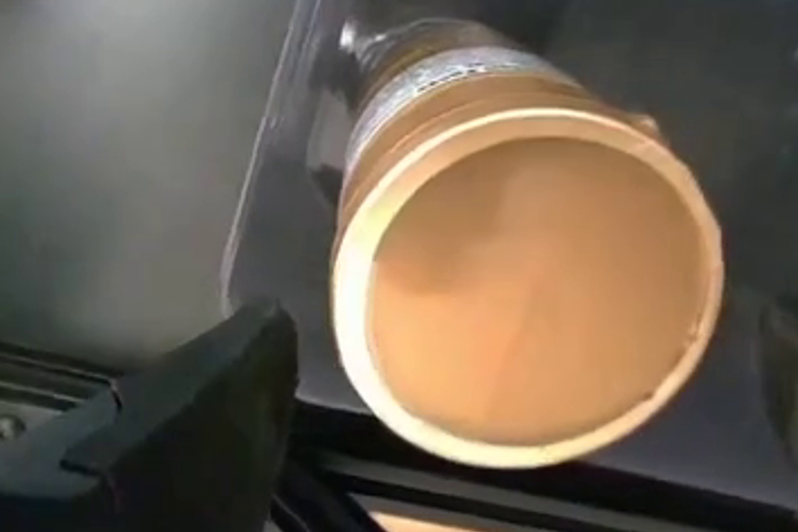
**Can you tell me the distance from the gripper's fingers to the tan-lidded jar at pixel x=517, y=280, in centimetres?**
1.0

